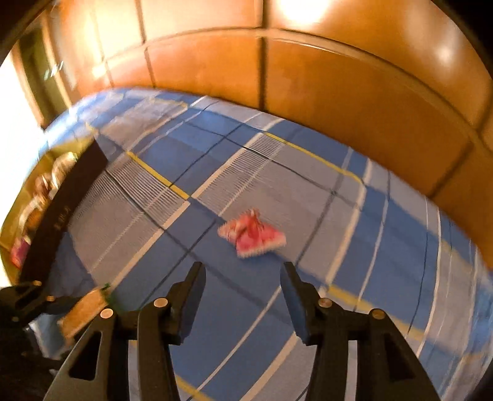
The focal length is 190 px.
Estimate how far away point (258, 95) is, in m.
0.321
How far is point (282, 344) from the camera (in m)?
0.136
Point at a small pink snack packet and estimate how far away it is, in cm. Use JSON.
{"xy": [251, 236], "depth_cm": 16.4}
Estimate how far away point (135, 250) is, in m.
0.179
